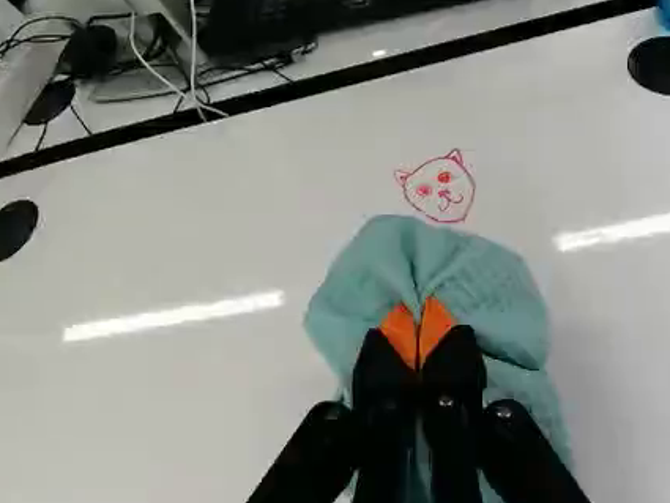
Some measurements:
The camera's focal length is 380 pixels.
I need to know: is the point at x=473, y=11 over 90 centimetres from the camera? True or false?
false
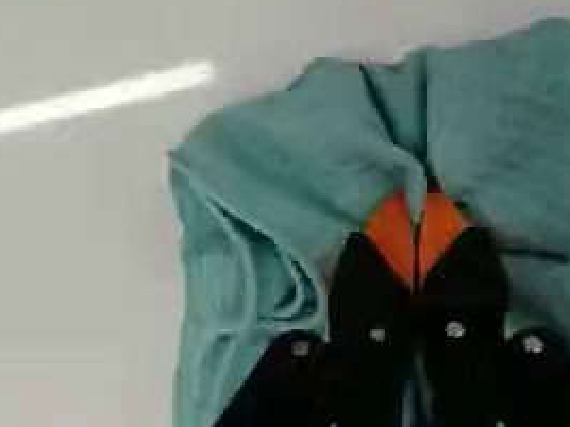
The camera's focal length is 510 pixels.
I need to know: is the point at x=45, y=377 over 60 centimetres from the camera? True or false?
false
